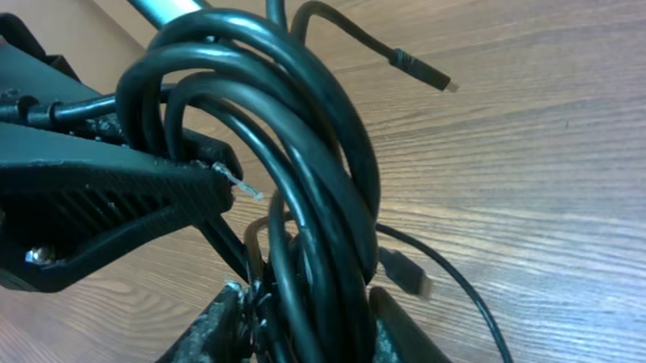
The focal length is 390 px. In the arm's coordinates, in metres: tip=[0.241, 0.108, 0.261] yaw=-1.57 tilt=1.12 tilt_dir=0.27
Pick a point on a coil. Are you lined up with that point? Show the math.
Coil: pixel (306, 153)
Spot straight below the gripper: (312, 304)
Gap right in the picture ~ 0.018 m
Gap up in the picture ~ 0.016 m
Picture right, in the arm's axes = (cos(yaw), sin(yaw)) = (cos(-1.57), sin(-1.57)) = (0.001, -1.000)
Picture up, in the arm's axes = (-sin(yaw), cos(yaw)) = (1.000, 0.001)
Move = gap right * picture right + gap up * picture up = 0.018 * (0.001, -1.000) + 0.016 * (1.000, 0.001) = (0.016, -0.018) m
New position = tip + move = (0.241, 0.108) + (0.016, -0.018) = (0.257, 0.090) m
Distance to move = sqrt(0.016**2 + (-0.018)**2) = 0.024 m
Lined up (within 0.02 m)? 0.024 >= 0.02, so no
